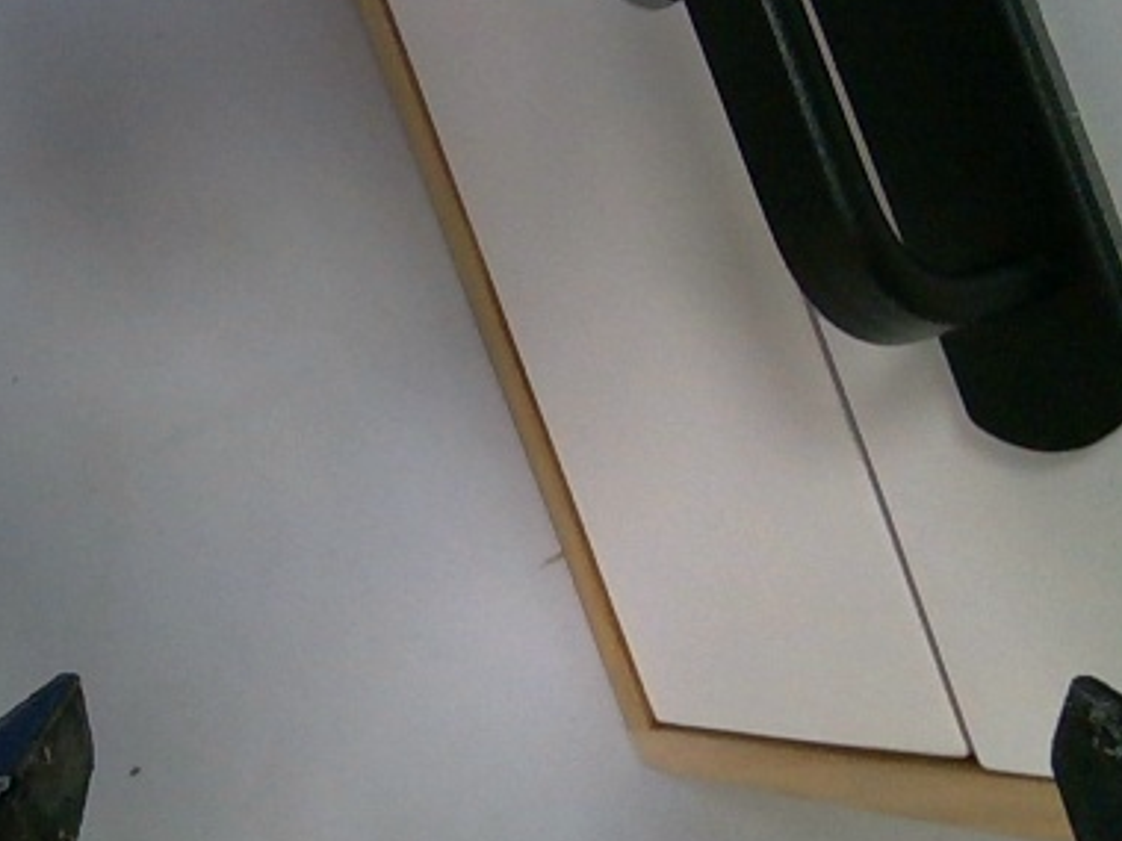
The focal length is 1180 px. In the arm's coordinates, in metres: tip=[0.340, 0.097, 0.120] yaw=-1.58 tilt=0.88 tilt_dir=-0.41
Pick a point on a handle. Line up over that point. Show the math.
Handle: at (872, 54)
Spot straight below the gripper: (133, 735)
Offset right in the picture ≈ 0.052 m
Offset up in the picture ≈ 0.084 m
Picture right, in the arm's axes = (cos(yaw), sin(yaw)) = (cos(-1.58), sin(-1.58)) = (-0.009, -1.000)
Picture up, in the arm's axes = (-sin(yaw), cos(yaw)) = (1.000, -0.009)
Move = offset right * picture right + offset up * picture up = 0.052 * (-0.009, -1.000) + 0.084 * (1.000, -0.009) = (0.084, -0.053) m
New position = tip + move = (0.340, 0.097) + (0.084, -0.053) = (0.424, 0.044) m
Length of the move = sqrt(0.084^2 + (-0.053)^2) = 0.099 m
Lined up before the move (within 0.02 m)? 0.099 >= 0.02, so no
